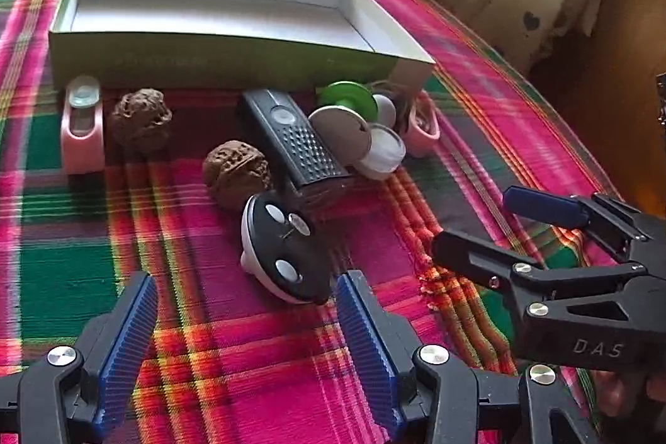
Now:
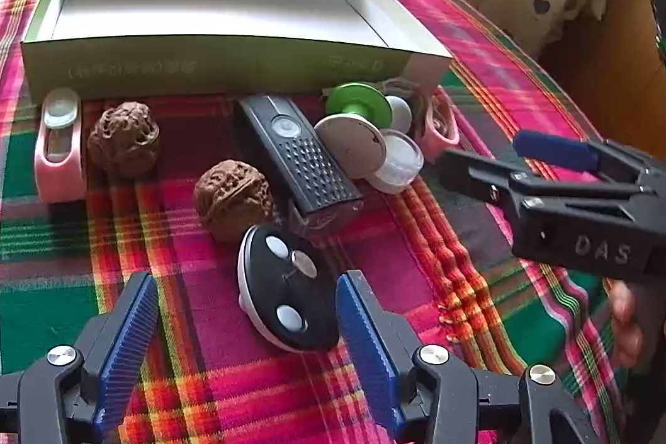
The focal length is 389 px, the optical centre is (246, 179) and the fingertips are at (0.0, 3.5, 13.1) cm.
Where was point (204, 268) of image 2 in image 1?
[210, 233]
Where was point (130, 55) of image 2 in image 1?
[145, 50]
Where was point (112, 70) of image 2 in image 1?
[129, 62]
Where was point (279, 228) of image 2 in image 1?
[277, 198]
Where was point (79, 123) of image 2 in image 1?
[100, 105]
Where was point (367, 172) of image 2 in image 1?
[355, 159]
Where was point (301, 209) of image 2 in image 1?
[296, 182]
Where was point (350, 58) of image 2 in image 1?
[343, 61]
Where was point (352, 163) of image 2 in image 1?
[341, 149]
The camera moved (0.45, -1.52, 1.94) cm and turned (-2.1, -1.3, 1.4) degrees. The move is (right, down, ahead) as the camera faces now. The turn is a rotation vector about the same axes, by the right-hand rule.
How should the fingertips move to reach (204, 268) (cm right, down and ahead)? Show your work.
Match in image 1: (210, 233)
Lens distortion: small
Without the rotation = (210, 233) rotated by (2.1, 1.3, -1.4) degrees = (220, 219)
Parallax in y = 219 − 268 = -49 px
Pixels from centre = 219 − 179 = 40 px
Depth = (focal length × move down − pixels from centre × move ahead) / parallax = (389 × (-1.52) − 40 × 1.94) / (-49) = (-591.28 − 77.6) / (-49) = -668.88 / (-49) = 13.7 cm
Right of the camera = (x − centre x) × depth / focal length = (204 − 246) × 13.7 / 389 = -1.5 cm
Down from the camera = (y − centre y) × depth / focal length = (268 − 179) × 13.7 / 389 = 3.1 cm
From the fingertips = (right, down, depth) − fingertips = (-1.5, 3.1, 13.7) − (0.0, 3.5, 13.1) = (-1.5, -0.4, 0.6) cm
If I closed now, would that point be between the fingertips? maybe
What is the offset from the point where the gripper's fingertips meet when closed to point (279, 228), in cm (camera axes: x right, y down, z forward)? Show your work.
Match in image 1: (277, 198)
Lens distortion: small
Without the rotation = (277, 198) rotated by (2.1, 1.3, -1.4) degrees = (286, 183)
Parallax in y = 183 − 228 = -45 px
Pixels from centre = 183 − 179 = 4 px
Depth = (focal length × move down − pixels from centre × move ahead) / parallax = (389 × (-1.52) − 4 × 1.94) / (-45) = (-591.28 − 7.76) / (-45) = -599.04 / (-45) = 13.3 cm
Right of the camera = (x − centre x) × depth / focal length = (279 − 246) × 13.3 / 389 = 1.1 cm
Down from the camera = (y − centre y) × depth / focal length = (228 − 179) × 13.3 / 389 = 1.7 cm
From the fingertips = (right, down, depth) − fingertips = (1.1, 1.7, 13.3) − (0.0, 3.5, 13.1) = (1.1, -1.8, 0.2) cm
If I closed now, would that point be between the fingertips? maybe
